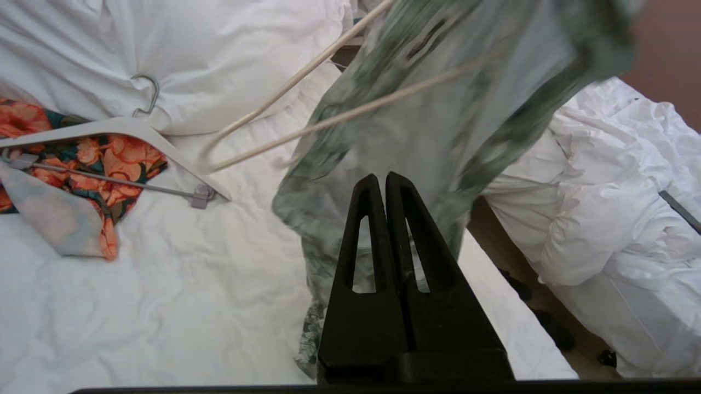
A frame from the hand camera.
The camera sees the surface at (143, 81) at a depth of 73.3 centimeters.
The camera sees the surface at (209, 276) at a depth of 63.9 centimeters.
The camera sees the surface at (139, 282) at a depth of 60.3 centimeters.
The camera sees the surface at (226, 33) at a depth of 75.3 centimeters.
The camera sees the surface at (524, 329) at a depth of 72.0 centimeters.
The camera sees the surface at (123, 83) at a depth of 71.2 centimeters.
